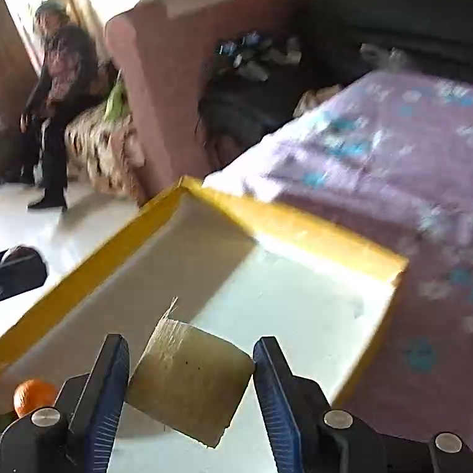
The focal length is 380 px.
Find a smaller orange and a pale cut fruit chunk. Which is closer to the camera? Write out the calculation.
Smaller orange: at (33, 393), depth ≈ 23.8 cm
Pale cut fruit chunk: at (191, 377), depth ≈ 10.0 cm
Depths: 10.0 < 23.8
Closer: pale cut fruit chunk
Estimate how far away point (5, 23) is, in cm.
231.2
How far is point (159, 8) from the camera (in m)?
1.086
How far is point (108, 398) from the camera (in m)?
0.087
